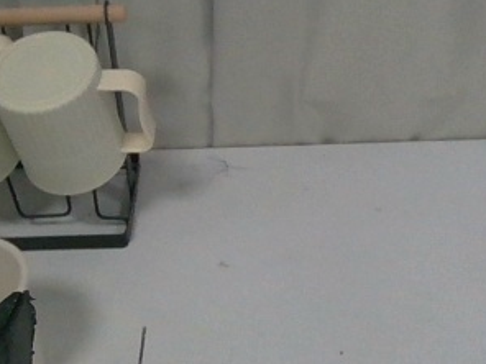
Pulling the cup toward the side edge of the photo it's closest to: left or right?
Left
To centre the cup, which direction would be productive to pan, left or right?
Left
